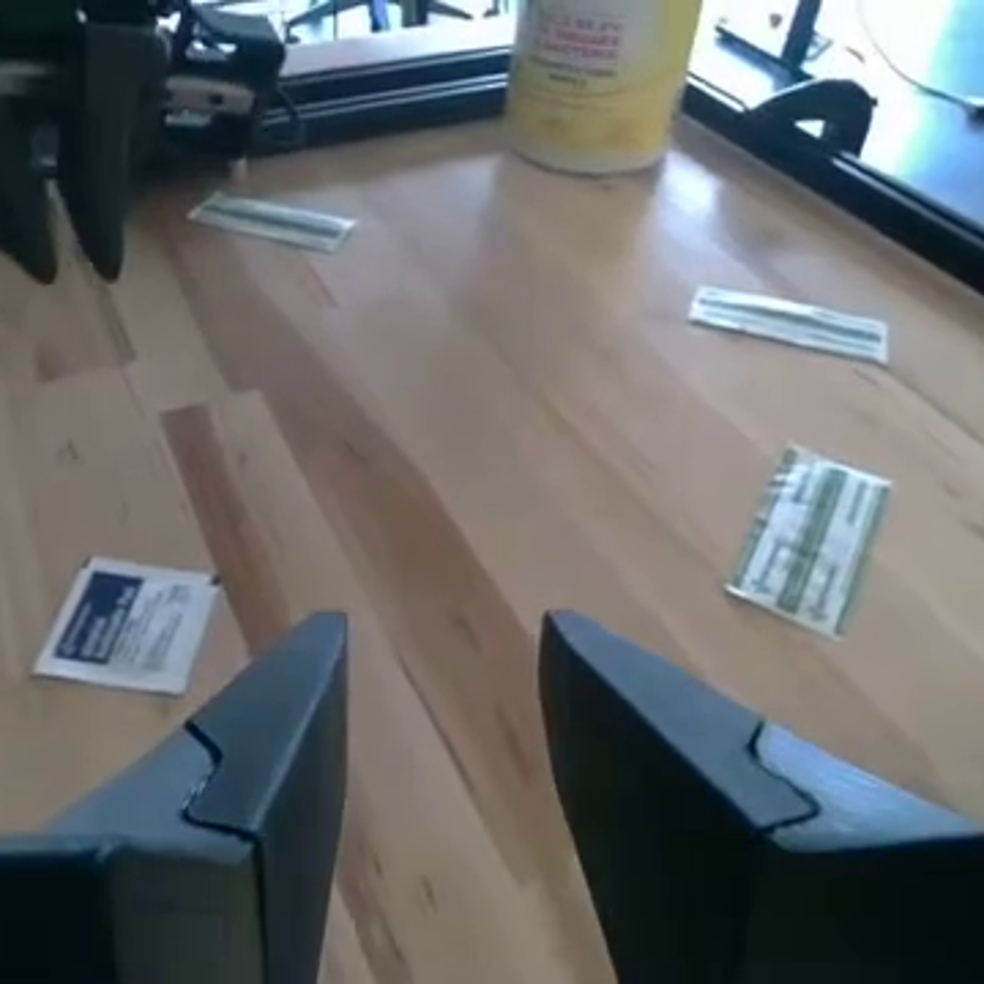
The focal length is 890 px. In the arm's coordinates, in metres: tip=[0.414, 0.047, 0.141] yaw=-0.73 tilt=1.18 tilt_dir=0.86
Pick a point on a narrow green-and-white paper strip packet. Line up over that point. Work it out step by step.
Narrow green-and-white paper strip packet: at (788, 323)
Spot straight below the gripper: below the picture
Offset right in the picture ≈ 0.182 m
Offset up in the picture ≈ 0.299 m
Picture right, in the arm's axes = (cos(yaw), sin(yaw)) = (cos(-0.73), sin(-0.73)) = (0.745, -0.667)
Picture up, in the arm's axes = (-sin(yaw), cos(yaw)) = (0.667, 0.745)
Move = offset right × picture right + offset up × picture up = 0.182 × (0.745, -0.667) + 0.299 × (0.667, 0.745) = (0.335, 0.101) m
New position = tip + move = (0.414, 0.047) + (0.335, 0.101) = (0.749, 0.148) m
Distance to move = √(0.335² + 0.101²) = 0.350 m
Lined up before moving (within 0.02 m)? 0.350 ≥ 0.02, so no
